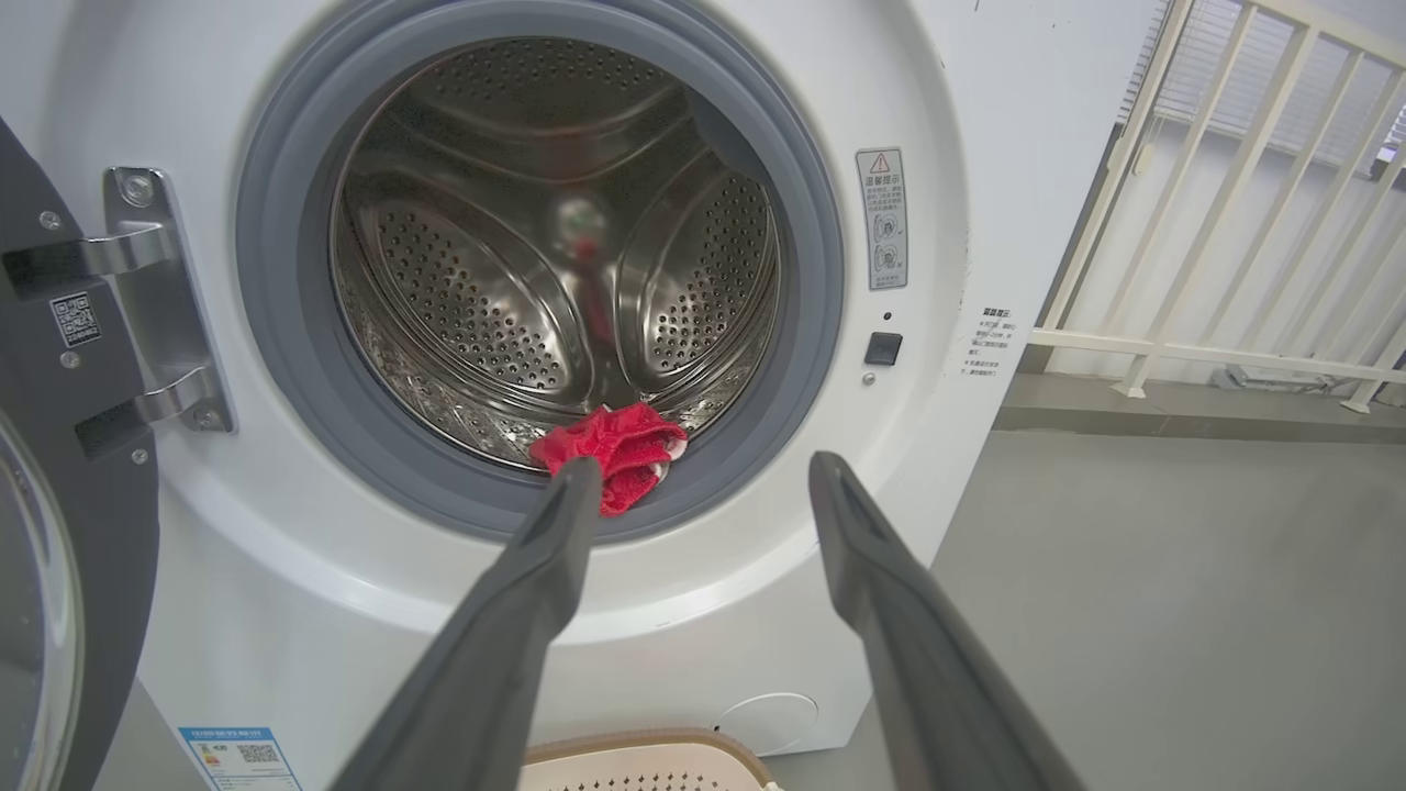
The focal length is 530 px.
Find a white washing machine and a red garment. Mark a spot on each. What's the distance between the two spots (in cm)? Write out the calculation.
White washing machine: pixel (432, 190), depth ≈ 52.4 cm
Red garment: pixel (632, 441), depth ≈ 38.7 cm
Difference across the image ≈ 32.2 cm
Depth difference = 52.4 − 38.7 = 13.7 cm
Straight-line distance = √(difference across the image² + depth difference²) = √(32.2² + 13.7²) = 35.0 cm
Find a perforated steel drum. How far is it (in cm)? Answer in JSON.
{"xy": [554, 237], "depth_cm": 57.8}
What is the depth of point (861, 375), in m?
0.35
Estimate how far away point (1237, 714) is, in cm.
62.7
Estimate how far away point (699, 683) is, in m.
0.43
